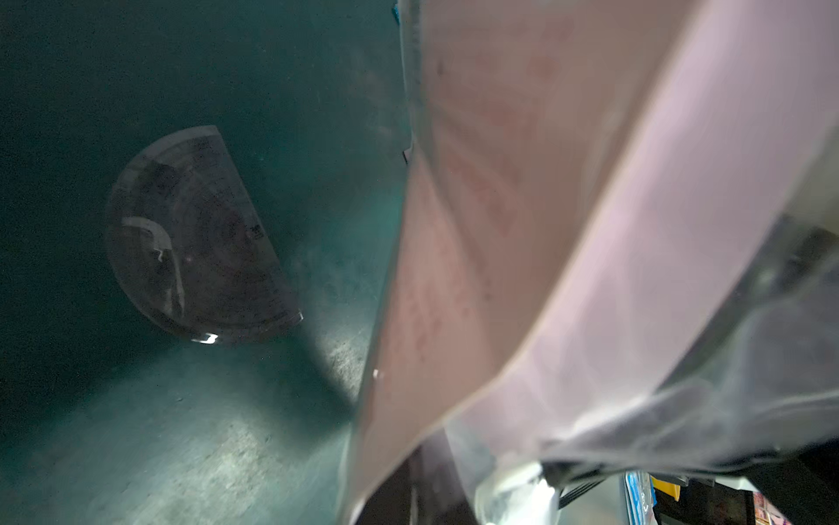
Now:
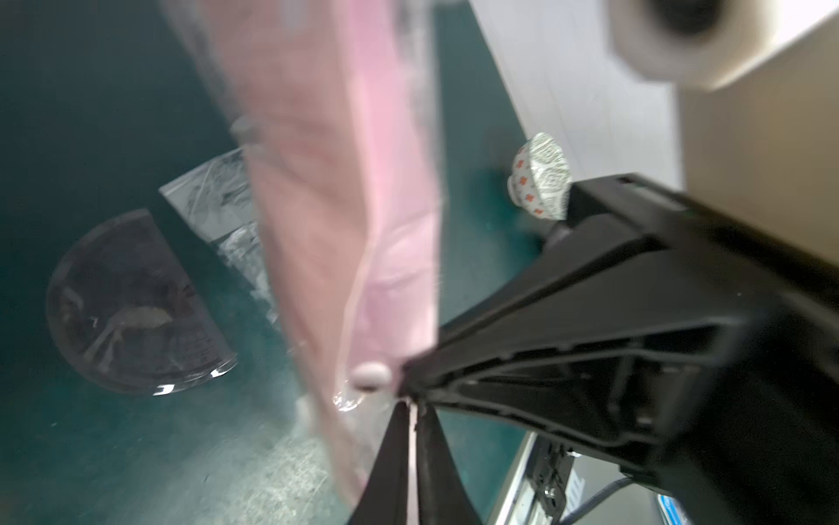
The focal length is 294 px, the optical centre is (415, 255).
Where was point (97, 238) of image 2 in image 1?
[163, 151]
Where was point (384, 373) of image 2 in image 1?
moved
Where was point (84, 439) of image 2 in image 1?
[143, 387]
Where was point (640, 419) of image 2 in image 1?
out of view
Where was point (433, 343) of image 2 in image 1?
moved
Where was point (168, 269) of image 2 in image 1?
[238, 202]
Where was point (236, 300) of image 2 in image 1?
[305, 250]
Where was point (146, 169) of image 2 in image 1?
[220, 77]
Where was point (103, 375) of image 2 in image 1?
[164, 316]
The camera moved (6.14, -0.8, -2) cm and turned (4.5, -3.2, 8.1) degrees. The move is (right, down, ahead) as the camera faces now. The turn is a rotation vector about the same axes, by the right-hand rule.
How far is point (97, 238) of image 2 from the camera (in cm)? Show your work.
Match in image 1: (163, 151)
Lens distortion: small
Without the rotation = (163, 151) rotated by (-4.5, 3.2, -8.1) degrees = (185, 213)
Shift in x = 185 − 97 = 88 px
Pixels from centre = 185 − 415 = -230 px
Depth = (focal length × move right − pixels from centre × move ahead) / shift = (294 × 6.14 − (-230) × (-2)) / 88 = (1805.16 − 460) / 88 = 1345.16 / 88 = 15.3 cm
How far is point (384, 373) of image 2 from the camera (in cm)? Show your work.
Match in image 1: it moved, so can't triangulate
Depth by eye ≈ 8.6 cm
